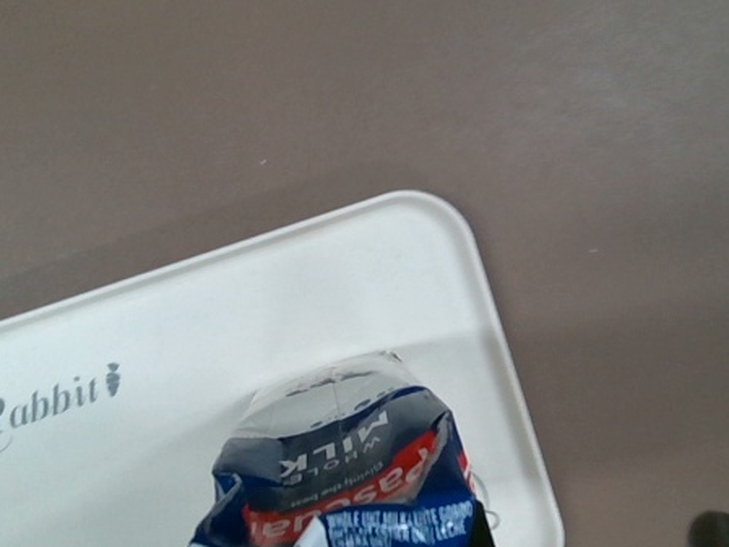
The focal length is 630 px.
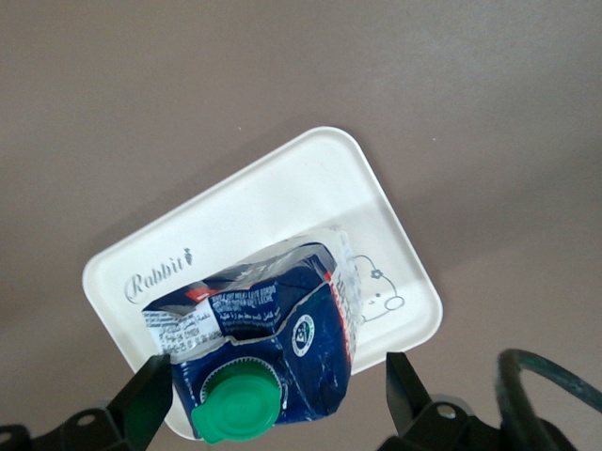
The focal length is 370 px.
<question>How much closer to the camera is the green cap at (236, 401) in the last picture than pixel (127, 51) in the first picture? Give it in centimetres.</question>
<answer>18.2 cm</answer>
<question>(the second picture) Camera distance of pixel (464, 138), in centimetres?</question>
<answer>31.1 cm</answer>
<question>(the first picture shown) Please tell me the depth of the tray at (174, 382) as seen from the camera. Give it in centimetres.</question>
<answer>31.1 cm</answer>
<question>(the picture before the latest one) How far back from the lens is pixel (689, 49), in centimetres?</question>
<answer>31.5 cm</answer>
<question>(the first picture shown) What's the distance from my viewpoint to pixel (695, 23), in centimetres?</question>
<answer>31.5 cm</answer>
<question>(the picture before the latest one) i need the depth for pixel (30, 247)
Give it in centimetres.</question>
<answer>31.2 cm</answer>
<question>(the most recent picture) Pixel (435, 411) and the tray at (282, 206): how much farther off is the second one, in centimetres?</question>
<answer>22.7 cm</answer>
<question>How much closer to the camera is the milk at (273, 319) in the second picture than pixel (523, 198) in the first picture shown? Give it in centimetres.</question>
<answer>17.1 cm</answer>
